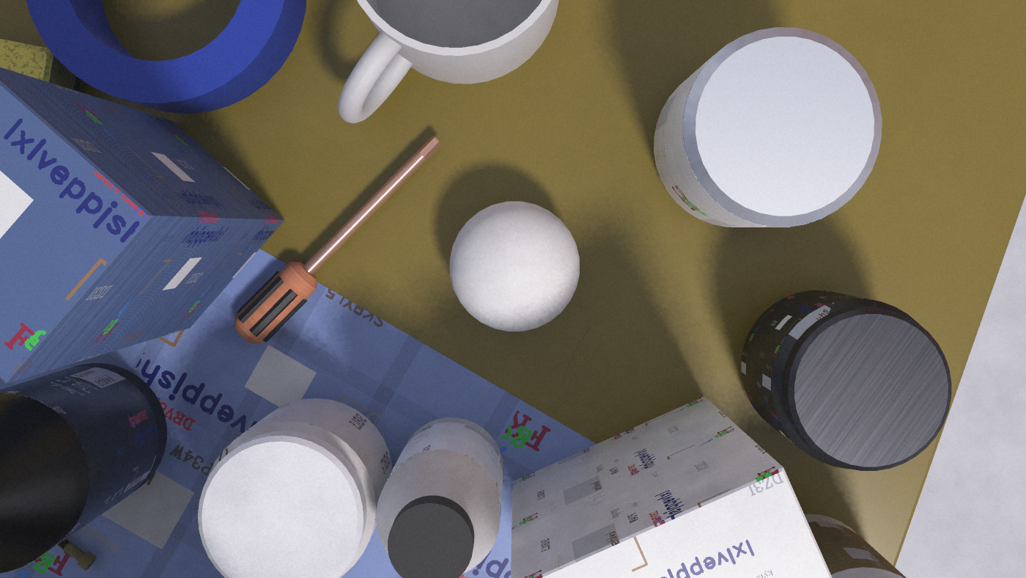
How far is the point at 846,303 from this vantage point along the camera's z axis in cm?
50.2

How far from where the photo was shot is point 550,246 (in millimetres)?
527

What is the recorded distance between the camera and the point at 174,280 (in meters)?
0.467

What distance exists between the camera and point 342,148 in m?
0.576

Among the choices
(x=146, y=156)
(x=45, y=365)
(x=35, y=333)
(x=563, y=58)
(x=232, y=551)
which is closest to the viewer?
(x=35, y=333)

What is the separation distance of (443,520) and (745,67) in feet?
0.647

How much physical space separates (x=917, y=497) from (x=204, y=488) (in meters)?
0.321

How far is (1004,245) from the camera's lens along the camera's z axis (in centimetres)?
57.7

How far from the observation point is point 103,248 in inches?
14.51

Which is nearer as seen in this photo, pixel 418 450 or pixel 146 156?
pixel 146 156

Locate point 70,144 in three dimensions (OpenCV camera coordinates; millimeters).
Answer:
(-129, -42, 368)

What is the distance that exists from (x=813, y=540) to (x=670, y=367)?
0.592ft

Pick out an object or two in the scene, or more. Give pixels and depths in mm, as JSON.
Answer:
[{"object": "box", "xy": [108, 227], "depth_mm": 368}, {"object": "jar", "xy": [847, 379], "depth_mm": 485}]

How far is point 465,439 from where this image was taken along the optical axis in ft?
1.744

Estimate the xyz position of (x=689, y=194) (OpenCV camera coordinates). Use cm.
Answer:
(7.2, -3.8, 51.5)

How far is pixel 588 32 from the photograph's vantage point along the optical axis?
0.574 meters

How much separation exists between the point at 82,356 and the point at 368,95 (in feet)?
0.572

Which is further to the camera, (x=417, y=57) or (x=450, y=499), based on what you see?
(x=417, y=57)
